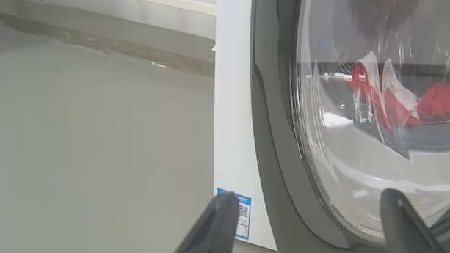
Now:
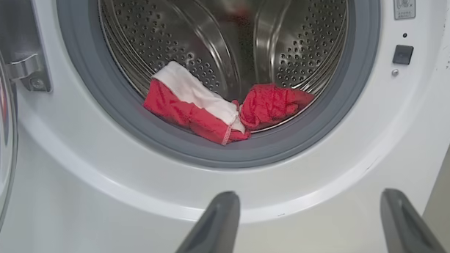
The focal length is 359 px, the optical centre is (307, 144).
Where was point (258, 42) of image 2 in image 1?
[438, 46]
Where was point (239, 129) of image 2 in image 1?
[415, 116]
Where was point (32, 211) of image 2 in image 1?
[247, 146]
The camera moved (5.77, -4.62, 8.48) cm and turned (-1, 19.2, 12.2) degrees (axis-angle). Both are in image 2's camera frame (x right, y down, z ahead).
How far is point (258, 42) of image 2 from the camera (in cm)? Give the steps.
Same point in image 1: (438, 46)
Lens distortion: small
Without the rotation = (438, 46) rotated by (1, -19.2, -12.2) degrees = (291, 33)
Shift in x = 291 - 258 = 33 px
Pixels from centre = 291 - 307 = -16 px
Depth = (focal length * move right - pixels from centre * move ahead) / shift = (359 * 5.77 - (-16) * 8.48) / 33 = (2071.43 - (-135.68)) / 33 = 2207.11 / 33 = 66.9 cm
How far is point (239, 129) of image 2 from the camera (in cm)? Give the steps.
Same point in image 1: (415, 116)
Lens distortion: small
Without the rotation = (415, 116) rotated by (1, -19.2, -12.2) degrees = (284, 102)
Shift in x = 284 - 239 = 45 px
Pixels from centre = 284 - 307 = -23 px
Depth = (focal length * move right - pixels from centre * move ahead) / shift = (359 * 5.77 - (-23) * 8.48) / 45 = (2071.43 - (-195.04)) / 45 = 2266.47 / 45 = 50.4 cm
